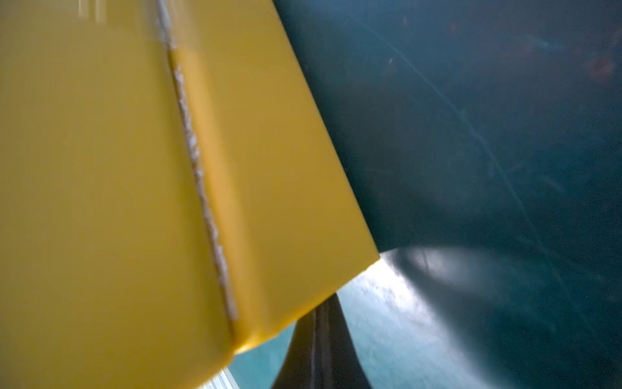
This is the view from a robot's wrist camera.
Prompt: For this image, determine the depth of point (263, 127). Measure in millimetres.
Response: 85 millimetres

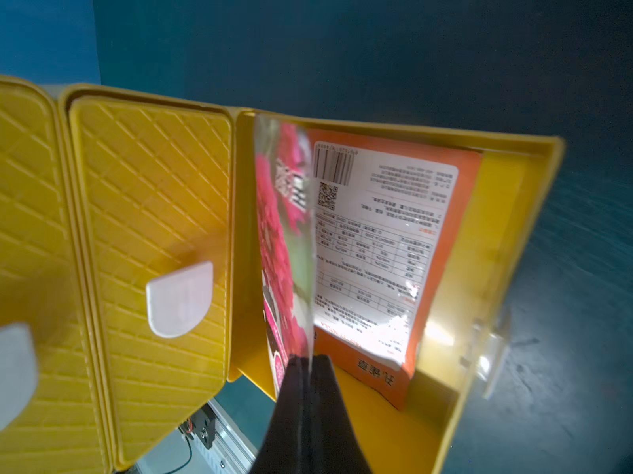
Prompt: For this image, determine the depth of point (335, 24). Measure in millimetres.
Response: 178 millimetres

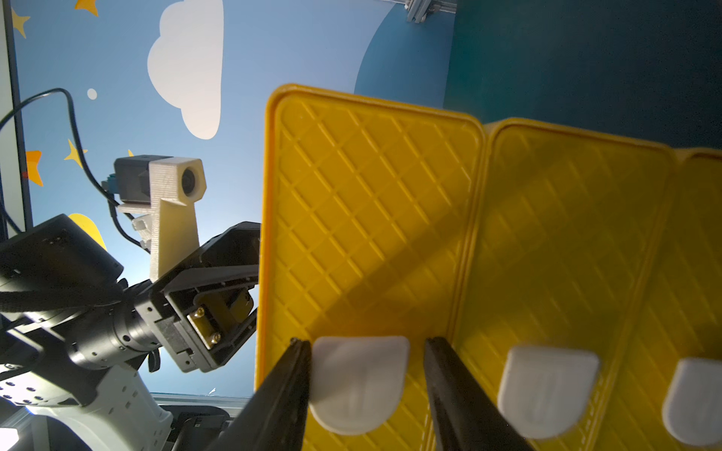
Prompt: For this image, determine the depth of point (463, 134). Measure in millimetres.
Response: 83 millimetres

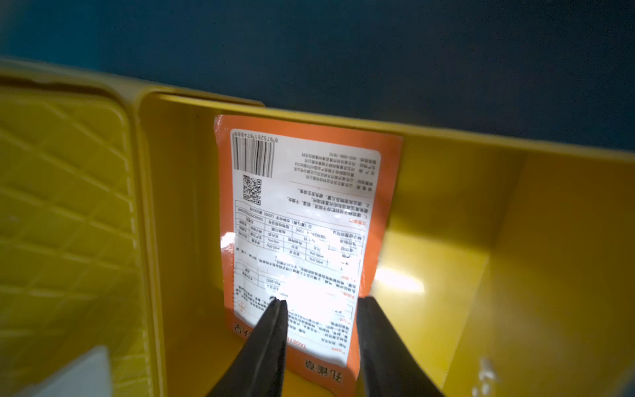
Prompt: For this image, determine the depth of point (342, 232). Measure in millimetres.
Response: 131 millimetres

